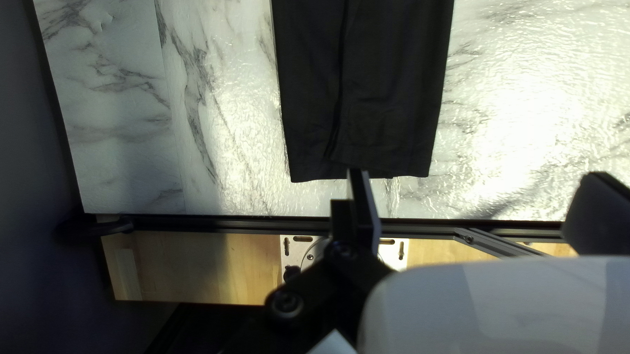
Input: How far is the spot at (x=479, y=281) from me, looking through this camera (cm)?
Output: 7.8 cm
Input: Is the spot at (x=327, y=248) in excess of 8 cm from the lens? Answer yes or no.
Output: yes
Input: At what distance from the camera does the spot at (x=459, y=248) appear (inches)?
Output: 20.2 in
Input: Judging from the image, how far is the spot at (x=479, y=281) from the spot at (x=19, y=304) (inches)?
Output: 23.6 in
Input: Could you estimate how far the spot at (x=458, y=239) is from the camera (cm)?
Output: 49.0 cm
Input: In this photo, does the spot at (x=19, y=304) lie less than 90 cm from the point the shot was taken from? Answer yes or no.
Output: yes
